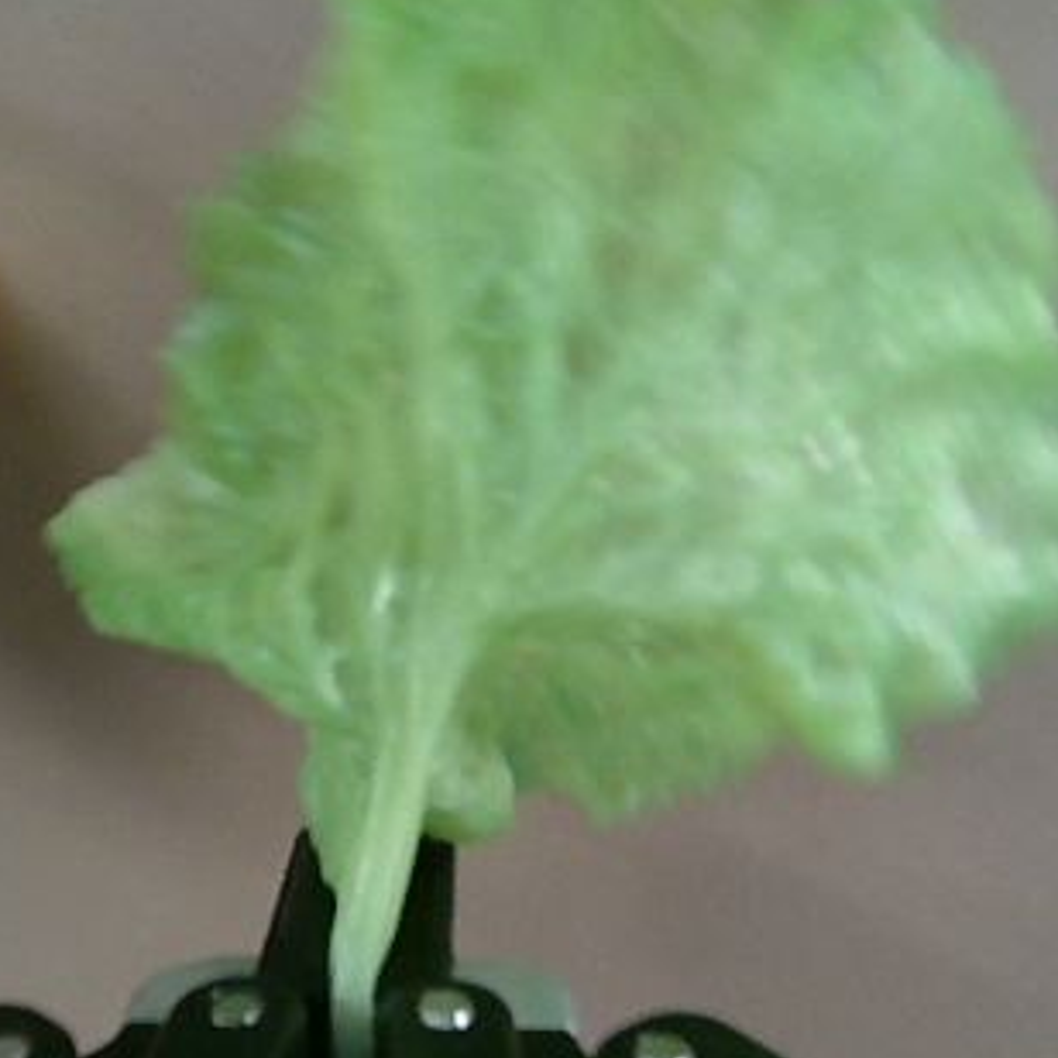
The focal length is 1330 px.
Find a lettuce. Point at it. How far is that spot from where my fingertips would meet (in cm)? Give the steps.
Where the fingertips would meet: pixel (381, 916), depth ~ 16.4 cm
Lettuce: pixel (633, 462), depth ~ 14.6 cm
Ahead = object depth - fingertip depth = 14.6 - 16.4 = -1.8 cm
Right of the fingertips ~ 2.9 cm
Down from the fingertips ~ -5.6 cm
Straight-line distance = sqrt(ahead**2 + right**2 + down**2) = sqrt((-1.8)**2 + 2.9**2 + (-5.6)**2) = 6.6 cm
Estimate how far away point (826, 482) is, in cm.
15.5
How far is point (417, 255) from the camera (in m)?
0.15
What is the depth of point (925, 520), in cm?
15.9
